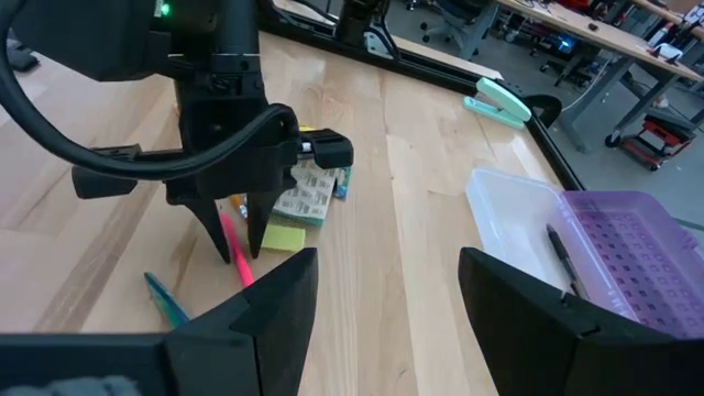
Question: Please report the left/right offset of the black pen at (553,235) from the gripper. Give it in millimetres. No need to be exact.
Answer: right: 237

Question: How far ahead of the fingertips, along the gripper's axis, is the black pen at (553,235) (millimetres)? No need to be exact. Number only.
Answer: 302

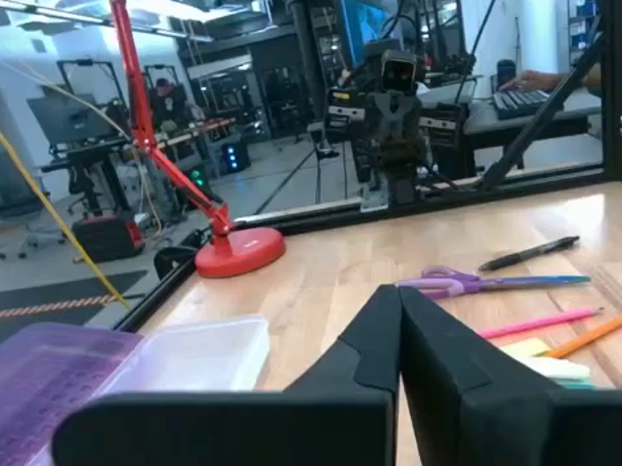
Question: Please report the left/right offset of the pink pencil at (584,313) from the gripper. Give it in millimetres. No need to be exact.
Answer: right: 195

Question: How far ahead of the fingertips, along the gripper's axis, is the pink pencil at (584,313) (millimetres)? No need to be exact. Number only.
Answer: 246

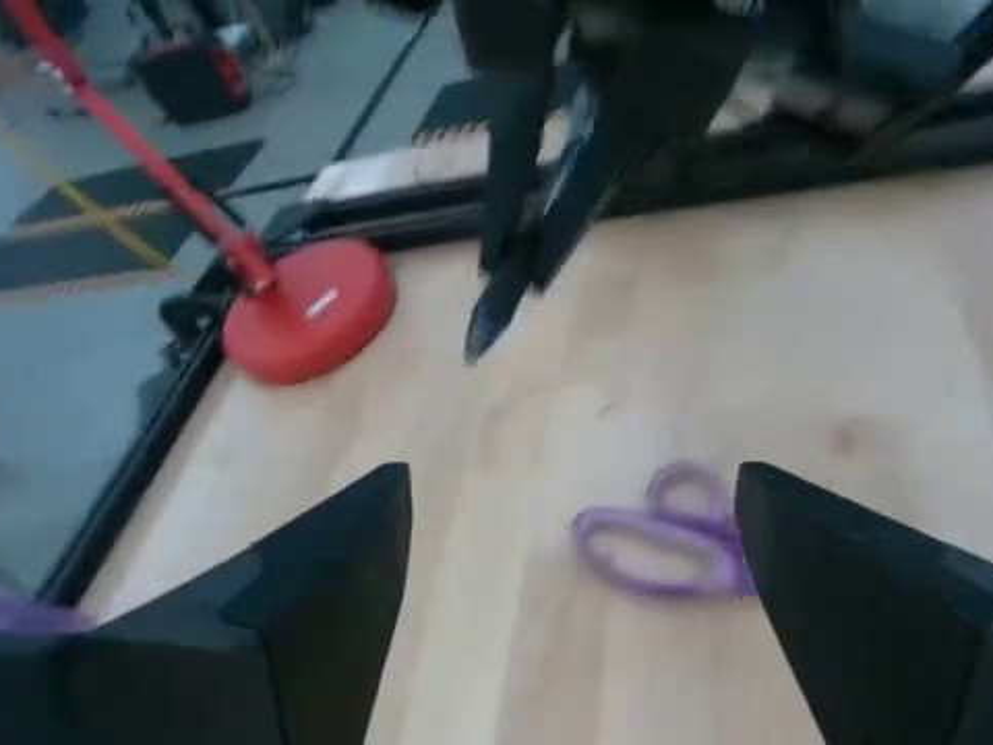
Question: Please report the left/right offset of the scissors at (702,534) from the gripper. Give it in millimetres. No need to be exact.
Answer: right: 80

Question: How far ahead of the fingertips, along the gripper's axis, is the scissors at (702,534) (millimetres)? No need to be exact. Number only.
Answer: 185

